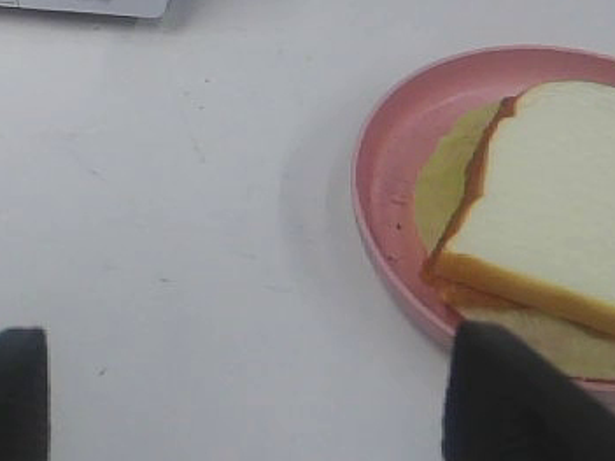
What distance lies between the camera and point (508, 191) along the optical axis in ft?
1.337

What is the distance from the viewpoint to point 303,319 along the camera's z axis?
42.2 centimetres

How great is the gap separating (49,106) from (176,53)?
0.280 feet

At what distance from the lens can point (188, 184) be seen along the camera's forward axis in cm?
46.9

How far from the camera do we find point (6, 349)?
104mm

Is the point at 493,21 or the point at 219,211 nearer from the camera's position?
the point at 219,211

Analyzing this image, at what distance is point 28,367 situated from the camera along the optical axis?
10.6 cm

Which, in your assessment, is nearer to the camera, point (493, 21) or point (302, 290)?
point (302, 290)

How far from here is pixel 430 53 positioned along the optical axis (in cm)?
54.1

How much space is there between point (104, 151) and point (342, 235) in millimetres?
143

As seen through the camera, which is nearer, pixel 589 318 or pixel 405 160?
pixel 589 318

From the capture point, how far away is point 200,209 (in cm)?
46.0

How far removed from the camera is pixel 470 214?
401 mm

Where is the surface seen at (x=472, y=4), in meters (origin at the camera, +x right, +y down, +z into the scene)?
(0.108, -0.148, 0.573)

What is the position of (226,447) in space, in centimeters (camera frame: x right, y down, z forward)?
(-3.5, 9.2, 38.2)

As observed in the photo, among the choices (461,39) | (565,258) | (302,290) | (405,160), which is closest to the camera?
(565,258)

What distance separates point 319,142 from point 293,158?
0.019m

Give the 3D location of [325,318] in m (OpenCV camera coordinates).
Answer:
(0.008, 0.041, 0.423)

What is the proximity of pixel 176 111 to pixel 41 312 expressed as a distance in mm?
148

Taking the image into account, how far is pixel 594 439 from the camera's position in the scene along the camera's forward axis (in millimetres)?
91

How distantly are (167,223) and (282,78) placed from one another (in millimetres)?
128

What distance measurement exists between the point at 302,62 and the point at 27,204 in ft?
0.615

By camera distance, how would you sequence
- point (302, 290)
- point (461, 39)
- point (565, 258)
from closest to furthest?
point (565, 258) < point (302, 290) < point (461, 39)
